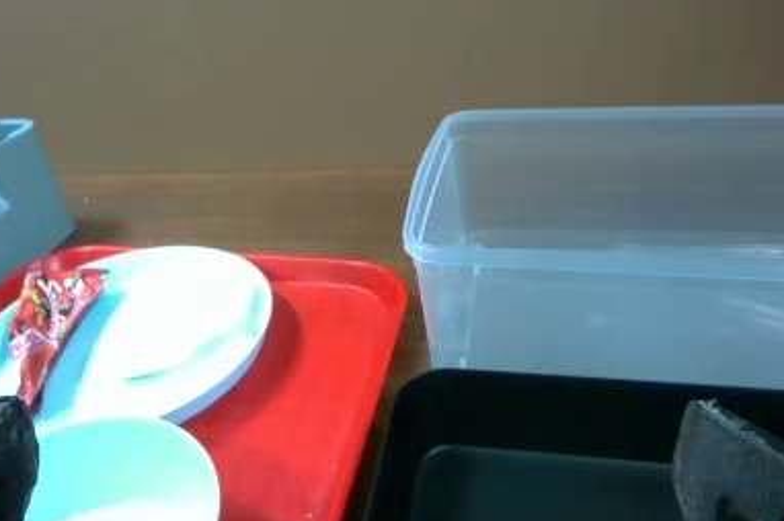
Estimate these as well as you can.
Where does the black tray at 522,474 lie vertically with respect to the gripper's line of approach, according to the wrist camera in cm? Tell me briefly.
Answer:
Around 17.6 centimetres down, I think.
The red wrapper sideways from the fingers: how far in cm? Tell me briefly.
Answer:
20.0 centimetres to the left, roughly.
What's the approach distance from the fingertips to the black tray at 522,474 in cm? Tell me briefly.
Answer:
About 15.1 centimetres.
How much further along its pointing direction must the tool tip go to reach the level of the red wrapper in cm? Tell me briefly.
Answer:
Roughly 29.8 centimetres.
